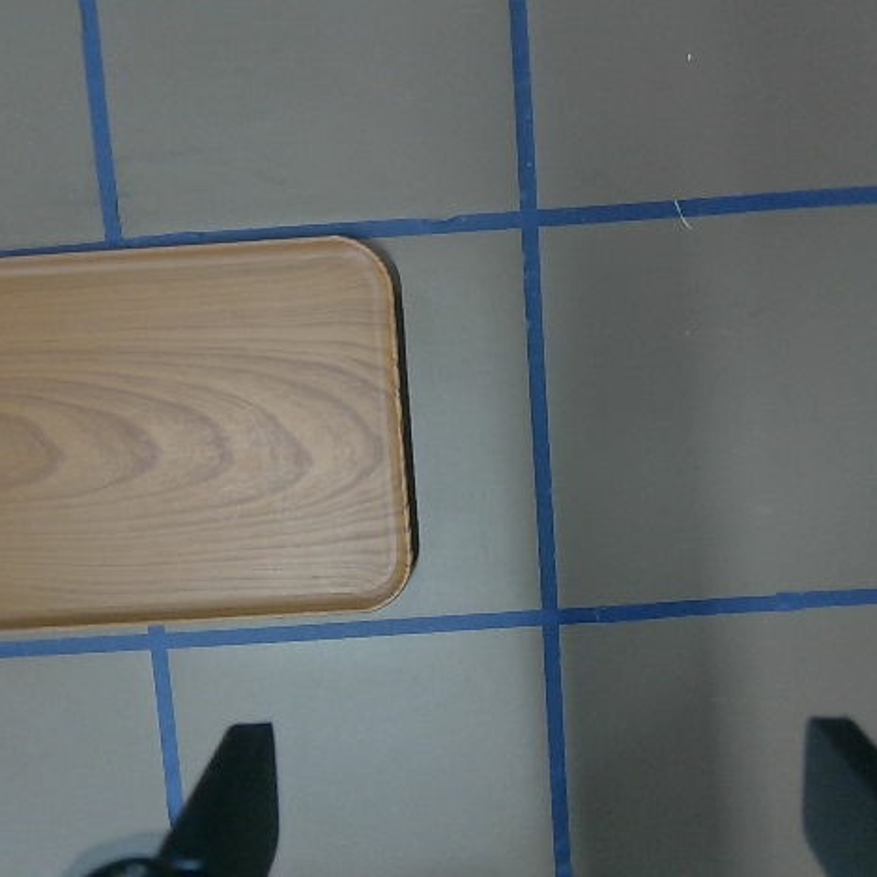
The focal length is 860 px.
The tray at (135, 436) is positioned to the gripper's left.
Moving straight along its axis, the tool tip reaches the level of the tray at (135, 436) after 14.1 inches.
In the gripper's frame, the tray at (135, 436)'s up/down displacement from the approach line is 0.6 inches up.
